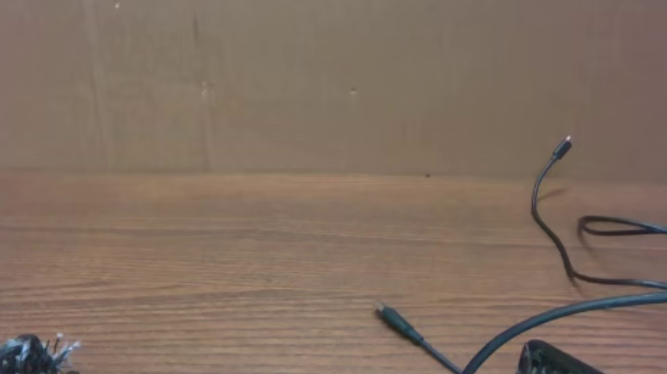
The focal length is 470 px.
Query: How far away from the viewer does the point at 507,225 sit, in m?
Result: Approximately 0.514 meters.
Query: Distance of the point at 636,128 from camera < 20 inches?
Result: No
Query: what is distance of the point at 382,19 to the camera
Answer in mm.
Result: I'd estimate 554 millimeters.
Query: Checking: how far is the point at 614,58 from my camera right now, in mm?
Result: 569 millimeters, roughly.
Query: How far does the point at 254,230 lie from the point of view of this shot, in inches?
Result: Roughly 19.4 inches.
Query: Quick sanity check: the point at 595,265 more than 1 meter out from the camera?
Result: No
